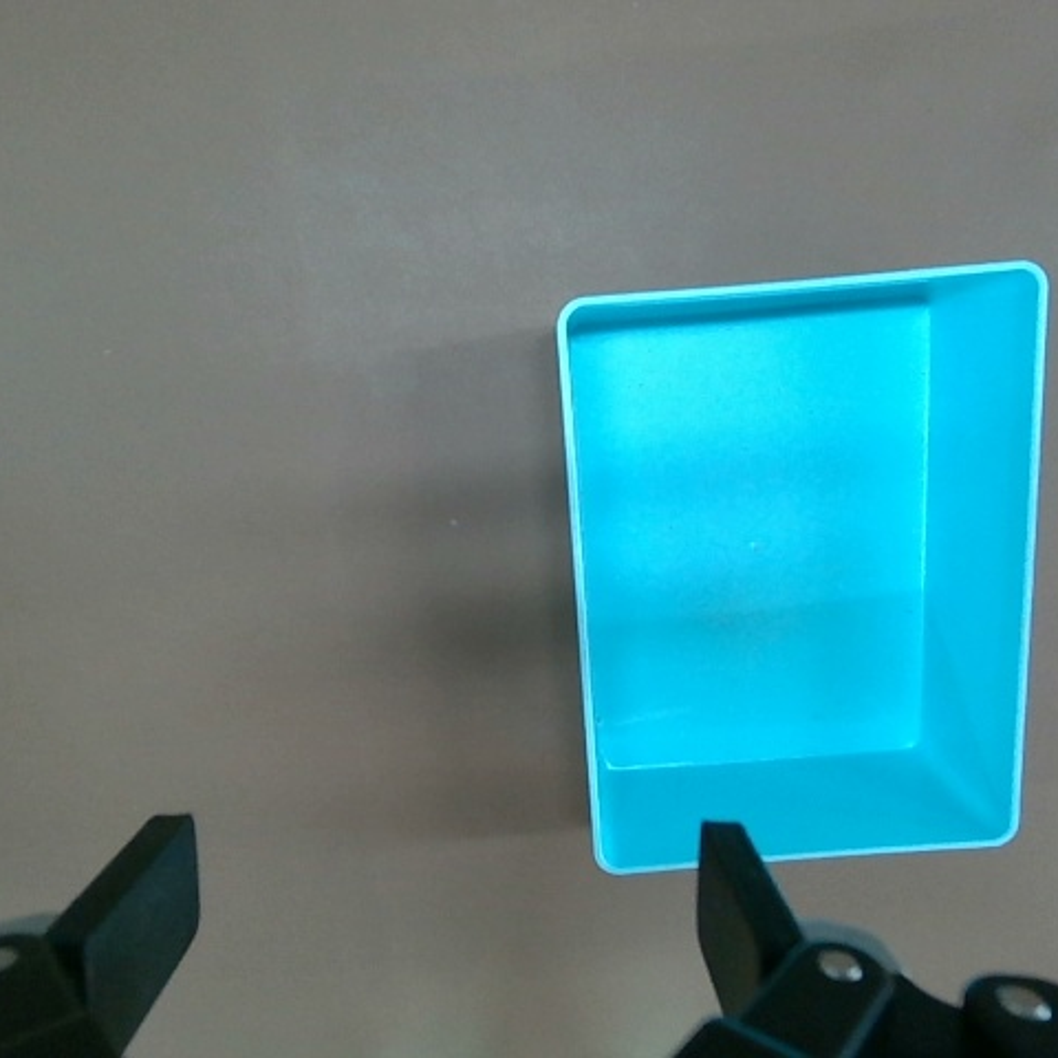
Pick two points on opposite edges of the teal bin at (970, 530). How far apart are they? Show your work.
Actual size ≈ 25.6 cm
Edges: (576, 585), (1031, 553)
Apparent size = √((1031 - 576)² + (585 - 553)²) = 456 px
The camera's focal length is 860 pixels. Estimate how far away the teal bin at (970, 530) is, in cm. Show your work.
Distance = focal length × actual size / apparent size = 860 × 25.6 / 456 = 48.3 cm
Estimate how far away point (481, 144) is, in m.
0.498
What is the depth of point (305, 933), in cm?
61.1
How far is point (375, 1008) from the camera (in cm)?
62.4
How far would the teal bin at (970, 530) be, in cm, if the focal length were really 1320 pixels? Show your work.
Distance = focal length × actual size / apparent size = 1320 × 25.6 / 456 = 74.1 cm
